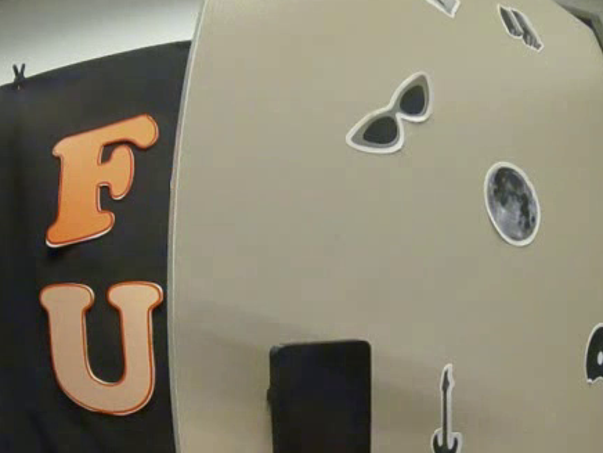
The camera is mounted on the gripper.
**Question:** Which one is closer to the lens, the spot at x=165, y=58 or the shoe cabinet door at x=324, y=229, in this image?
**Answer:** The shoe cabinet door at x=324, y=229.

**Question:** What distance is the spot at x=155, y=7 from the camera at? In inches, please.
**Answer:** 46.1 inches.

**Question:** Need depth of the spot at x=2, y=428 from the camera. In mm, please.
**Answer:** 779 millimetres.

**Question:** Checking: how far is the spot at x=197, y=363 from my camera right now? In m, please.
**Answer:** 0.136 metres.

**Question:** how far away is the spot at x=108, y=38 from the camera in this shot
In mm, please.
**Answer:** 1160 millimetres.

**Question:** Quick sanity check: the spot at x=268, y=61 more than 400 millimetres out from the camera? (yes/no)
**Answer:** No.

